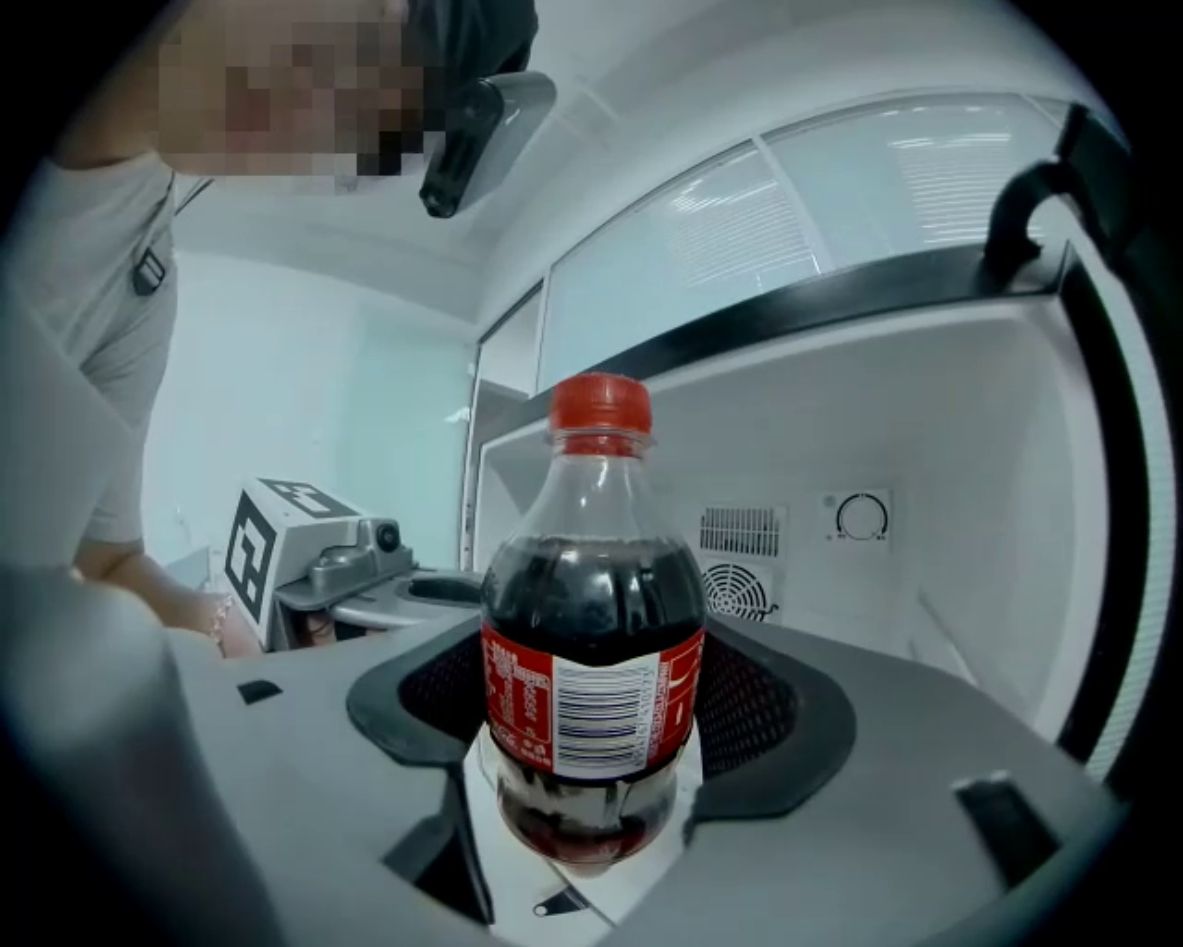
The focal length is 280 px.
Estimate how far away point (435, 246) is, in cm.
162.1
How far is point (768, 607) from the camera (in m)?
0.230
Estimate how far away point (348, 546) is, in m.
0.118
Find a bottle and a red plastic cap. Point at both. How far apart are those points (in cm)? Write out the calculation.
Bottle: at (594, 607), depth: about 6.6 cm
Red plastic cap: at (585, 402), depth: about 8.3 cm
Offset in the image plane: about 5.5 cm
Depth offset = 8.3 - 6.6 = 1.7 cm
Straight-line distance = sqrt(offset in the image plane^2 + depth offset^2) = sqrt(5.5^2 + 1.7^2) = 5.8 cm
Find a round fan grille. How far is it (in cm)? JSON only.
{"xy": [736, 592], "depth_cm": 25.5}
